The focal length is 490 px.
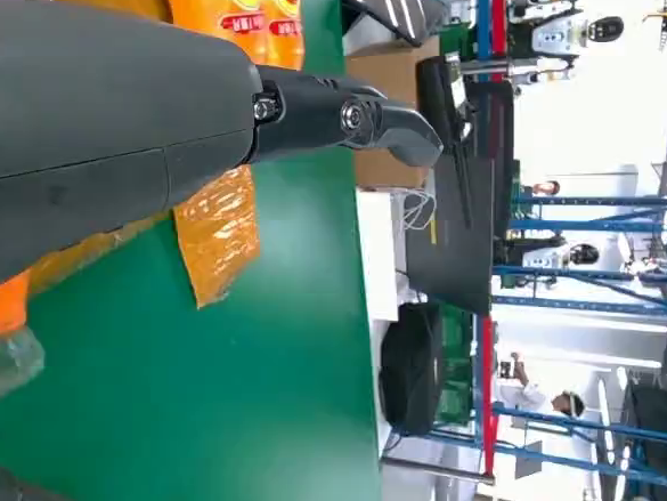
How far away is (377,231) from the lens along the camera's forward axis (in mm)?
885

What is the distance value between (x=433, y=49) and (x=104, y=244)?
61.1 centimetres

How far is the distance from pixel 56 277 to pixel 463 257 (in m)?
0.889

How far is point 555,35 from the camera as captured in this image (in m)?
3.785

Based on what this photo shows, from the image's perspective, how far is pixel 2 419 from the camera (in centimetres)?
28.2

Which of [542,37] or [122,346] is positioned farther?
[542,37]

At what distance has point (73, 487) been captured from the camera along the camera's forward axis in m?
0.330

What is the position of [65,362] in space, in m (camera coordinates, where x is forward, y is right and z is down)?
(0.324, -0.184, 0.077)

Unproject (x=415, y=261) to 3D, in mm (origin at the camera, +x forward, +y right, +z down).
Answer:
(1172, 193, 28)

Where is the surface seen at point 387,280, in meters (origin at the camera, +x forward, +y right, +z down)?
(0.936, 0.101, 0.057)

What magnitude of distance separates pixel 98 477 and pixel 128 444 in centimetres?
3.3

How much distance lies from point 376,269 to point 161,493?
575mm

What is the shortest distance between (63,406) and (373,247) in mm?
632

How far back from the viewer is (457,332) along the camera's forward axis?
2.997m

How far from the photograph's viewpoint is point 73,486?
33.0cm

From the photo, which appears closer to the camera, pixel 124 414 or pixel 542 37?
pixel 124 414

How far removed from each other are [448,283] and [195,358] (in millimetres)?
785

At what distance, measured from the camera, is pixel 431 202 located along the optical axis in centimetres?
106.1

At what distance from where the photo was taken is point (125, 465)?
375 millimetres

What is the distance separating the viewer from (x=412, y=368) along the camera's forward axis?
40.82 inches
